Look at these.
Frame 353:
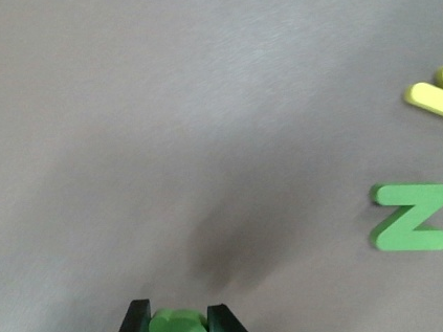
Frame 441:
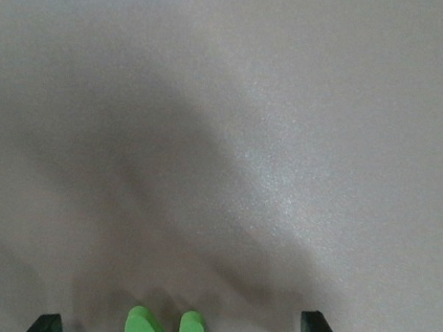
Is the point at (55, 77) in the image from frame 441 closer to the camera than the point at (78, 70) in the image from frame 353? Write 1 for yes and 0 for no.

1

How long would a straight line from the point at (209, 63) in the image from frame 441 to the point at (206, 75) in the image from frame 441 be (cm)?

0.5 cm

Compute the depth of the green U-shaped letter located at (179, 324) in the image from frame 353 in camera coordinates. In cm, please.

14.8 cm

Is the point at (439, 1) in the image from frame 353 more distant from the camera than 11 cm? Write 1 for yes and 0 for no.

1

